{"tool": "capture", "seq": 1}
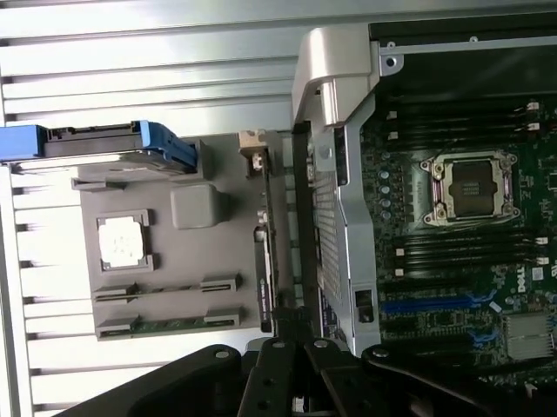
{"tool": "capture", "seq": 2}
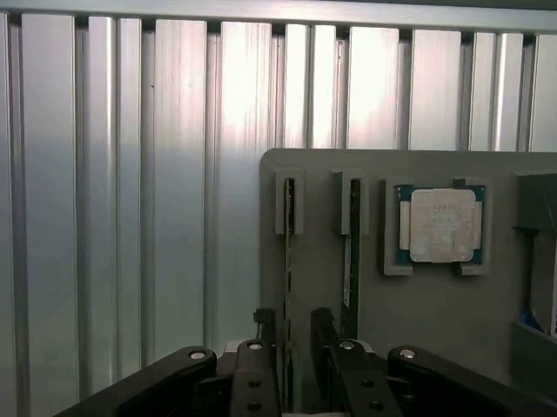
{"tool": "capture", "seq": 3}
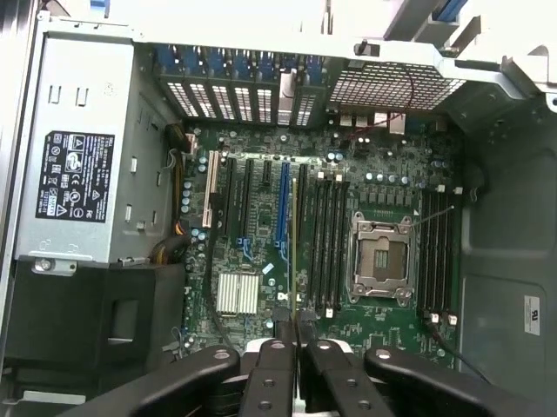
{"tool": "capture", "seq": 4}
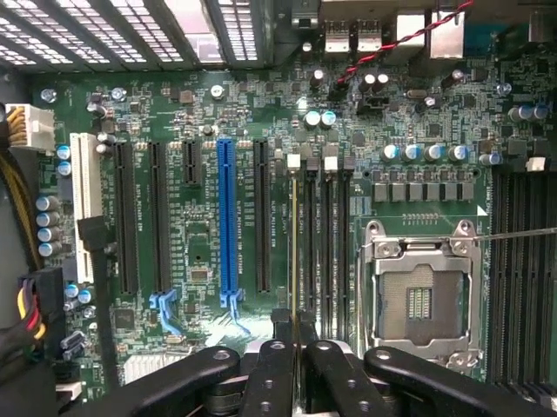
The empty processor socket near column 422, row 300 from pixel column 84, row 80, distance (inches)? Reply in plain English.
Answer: As the crow flies, the empty processor socket near column 422, row 300 to pixel column 84, row 80 is 9.6 inches.
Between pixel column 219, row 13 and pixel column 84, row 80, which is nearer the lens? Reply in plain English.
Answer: Of pixel column 84, row 80 and pixel column 219, row 13, the camera is closer to pixel column 219, row 13.
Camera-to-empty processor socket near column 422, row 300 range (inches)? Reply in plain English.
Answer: From the lens, the empty processor socket near column 422, row 300 is about 8.3 inches away.
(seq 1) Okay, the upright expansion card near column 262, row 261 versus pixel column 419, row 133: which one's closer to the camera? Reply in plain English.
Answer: Between the upright expansion card near column 262, row 261 and pixel column 419, row 133, the one that comes first in depth is the upright expansion card near column 262, row 261.
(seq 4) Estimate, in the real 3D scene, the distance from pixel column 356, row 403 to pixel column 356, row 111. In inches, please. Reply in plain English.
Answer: Pixel column 356, row 403 and pixel column 356, row 111 sit about 6.6 inches from each other.
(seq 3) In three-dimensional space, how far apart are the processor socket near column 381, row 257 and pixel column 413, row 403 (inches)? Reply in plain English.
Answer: As the crow flies, the processor socket near column 381, row 257 to pixel column 413, row 403 is 12.0 inches.
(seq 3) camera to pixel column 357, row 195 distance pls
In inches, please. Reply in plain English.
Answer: Pixel column 357, row 195 appears at a camera distance of 15.6 inches.
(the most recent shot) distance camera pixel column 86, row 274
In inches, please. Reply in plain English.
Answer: The z-distance from the camera to pixel column 86, row 274 is 7.7 inches.
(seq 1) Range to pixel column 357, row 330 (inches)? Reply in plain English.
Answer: The camera's distance to pixel column 357, row 330 comes out to 8.1 inches.
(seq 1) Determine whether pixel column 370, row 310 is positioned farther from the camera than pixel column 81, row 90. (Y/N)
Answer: N
